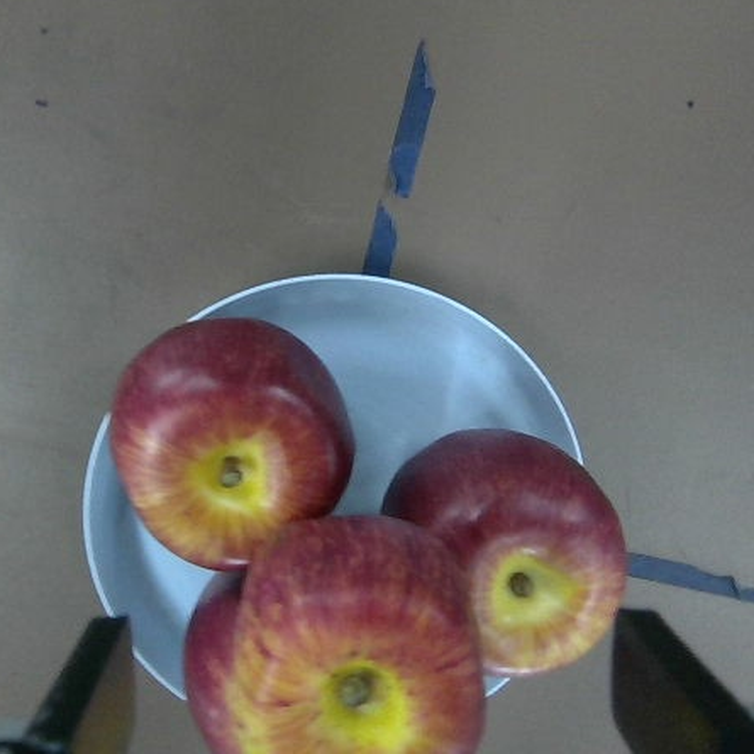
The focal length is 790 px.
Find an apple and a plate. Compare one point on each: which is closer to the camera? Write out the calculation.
Apple: pixel (527, 521), depth ≈ 23.4 cm
Plate: pixel (421, 368), depth ≈ 29.0 cm
Depths: 23.4 < 29.0
Closer: apple
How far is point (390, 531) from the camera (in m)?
0.204
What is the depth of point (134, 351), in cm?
29.4
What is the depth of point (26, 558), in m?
0.309
